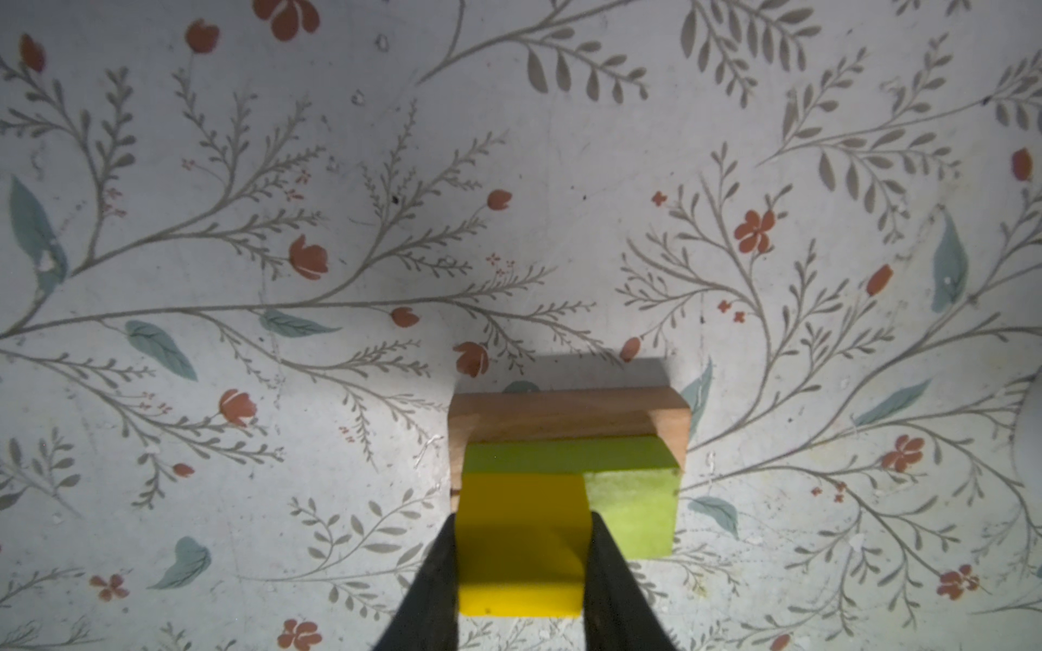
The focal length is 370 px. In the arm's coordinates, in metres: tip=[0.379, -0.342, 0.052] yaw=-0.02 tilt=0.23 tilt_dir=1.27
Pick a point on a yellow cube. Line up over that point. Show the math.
Yellow cube: at (519, 563)
Spot straight below the gripper: (518, 537)
Gap right in the image ≈ -0.001 m
Gap up in the image ≈ 0.003 m
Image right, in the arm's axes = (cos(yaw), sin(yaw)) = (cos(-0.02), sin(-0.02)) = (1.000, -0.020)
Image up, in the arm's axes = (-sin(yaw), cos(yaw)) = (0.020, 1.000)
Move = gap right · image right + gap up · image up = -0.001 · (1.000, -0.020) + 0.003 · (0.020, 1.000) = (-0.001, 0.003) m
Goal = tip + move = (0.379, -0.342) + (-0.001, 0.003) = (0.378, -0.339) m
Distance to move = √((-0.001)² + 0.003²) = 0.003 m
Lined up before the move (within 0.02 m)? 0.003 < 0.02, so yes
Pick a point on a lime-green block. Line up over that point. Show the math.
Lime-green block: at (632, 507)
Spot straight below the gripper: (518, 537)
Gap right in the image ≈ 0.032 m
Gap up in the image ≈ 0.002 m
Image right, in the arm's axes = (cos(yaw), sin(yaw)) = (cos(-0.02), sin(-0.02)) = (1.000, -0.020)
Image up, in the arm's axes = (-sin(yaw), cos(yaw)) = (0.020, 1.000)
Move = gap right · image right + gap up · image up = 0.032 · (1.000, -0.020) + 0.002 · (0.020, 1.000) = (0.032, 0.001) m
Goal = tip + move = (0.379, -0.342) + (0.032, 0.001) = (0.411, -0.341) m
Distance to move = √(0.032² + 0.001²) = 0.032 m
Lined up before the move (within 0.02 m)? 0.032 ≥ 0.02, so no
